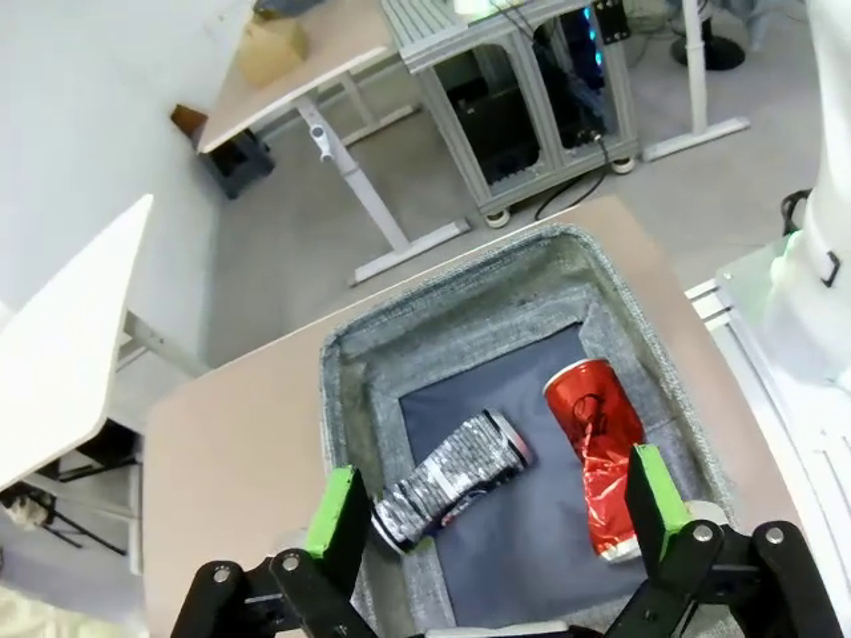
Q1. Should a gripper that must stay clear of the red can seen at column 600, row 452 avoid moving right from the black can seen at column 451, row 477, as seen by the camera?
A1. Yes.

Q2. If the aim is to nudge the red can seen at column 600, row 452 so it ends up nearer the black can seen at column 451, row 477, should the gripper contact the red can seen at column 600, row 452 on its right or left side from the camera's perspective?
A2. Right.

